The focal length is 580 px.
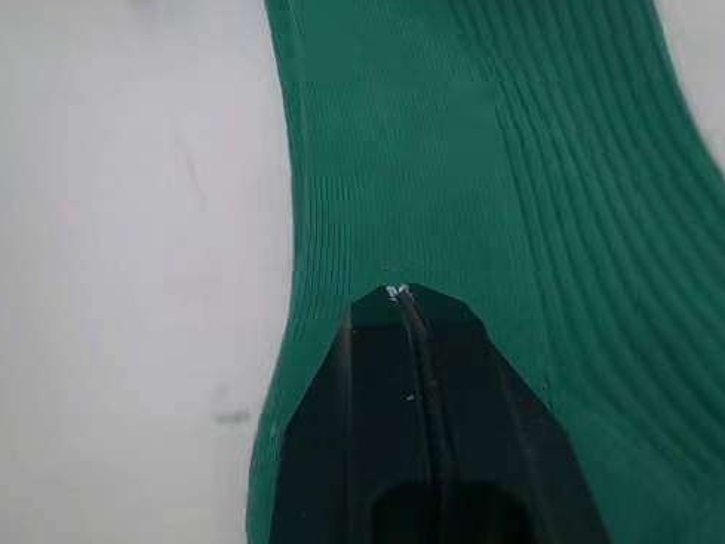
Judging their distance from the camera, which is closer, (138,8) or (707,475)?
(707,475)

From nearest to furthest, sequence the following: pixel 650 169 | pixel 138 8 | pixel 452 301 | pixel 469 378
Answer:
pixel 469 378
pixel 452 301
pixel 650 169
pixel 138 8

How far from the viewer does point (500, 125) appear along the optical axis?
0.128 meters

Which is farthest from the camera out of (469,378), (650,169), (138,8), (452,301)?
(138,8)

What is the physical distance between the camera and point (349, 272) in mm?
114

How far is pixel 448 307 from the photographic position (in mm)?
87

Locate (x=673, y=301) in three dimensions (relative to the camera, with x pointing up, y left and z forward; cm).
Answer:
(-0.6, -5.8, 10.9)

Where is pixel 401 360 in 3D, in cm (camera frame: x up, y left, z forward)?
(-1.1, -0.5, 7.1)

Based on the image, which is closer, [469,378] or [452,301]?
[469,378]

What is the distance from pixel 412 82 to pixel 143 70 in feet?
0.227

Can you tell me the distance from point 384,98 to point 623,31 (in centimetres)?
5.8

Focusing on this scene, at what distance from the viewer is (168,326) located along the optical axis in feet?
0.378

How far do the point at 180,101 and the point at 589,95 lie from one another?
0.096 meters

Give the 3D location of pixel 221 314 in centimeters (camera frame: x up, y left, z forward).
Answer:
(-0.9, 2.8, 11.6)

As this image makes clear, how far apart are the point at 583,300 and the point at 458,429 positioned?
5.9 centimetres

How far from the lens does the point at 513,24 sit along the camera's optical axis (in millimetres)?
137

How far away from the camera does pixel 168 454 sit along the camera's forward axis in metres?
0.105

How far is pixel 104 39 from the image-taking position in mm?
149

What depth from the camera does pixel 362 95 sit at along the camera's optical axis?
13.0cm

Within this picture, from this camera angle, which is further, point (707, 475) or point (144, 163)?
point (144, 163)

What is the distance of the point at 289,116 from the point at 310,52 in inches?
0.70

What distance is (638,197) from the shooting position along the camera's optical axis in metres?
0.118
